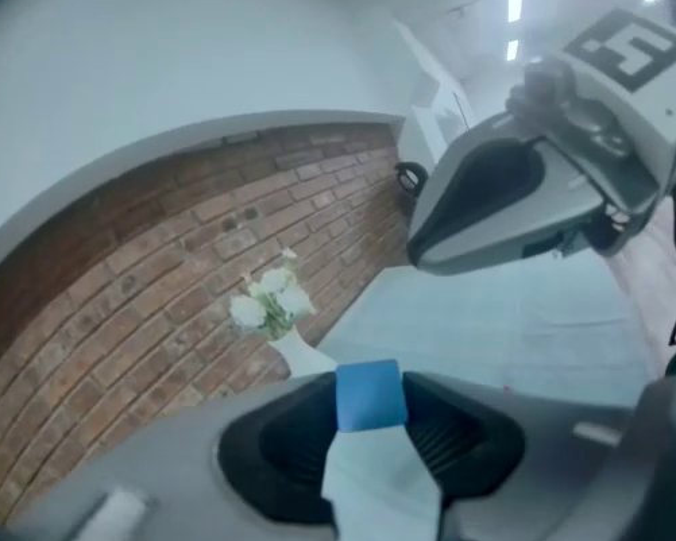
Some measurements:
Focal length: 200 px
[request] Does the block at column 367, row 395 appear closer to the camera than the spot at pixel column 401, row 198 in this picture? (Y/N)
[reply] Y.
[request] From the camera, how far is the spot at pixel column 219, row 344 (cm)?
[reply] 48.4
[request] Say which is nearer to the lens: the spot at pixel column 549, row 247 or the spot at pixel column 263, row 118.
[reply] spot at pixel column 549, row 247
[request] Work out how far the spot at pixel column 293, row 370 is from the camera's viewpoint. I need it in cm.
[reply] 38.3
[request] Could you figure out which of the spot at pixel column 319, row 215 and the spot at pixel column 278, row 377 is farther away?
[reply] spot at pixel column 319, row 215
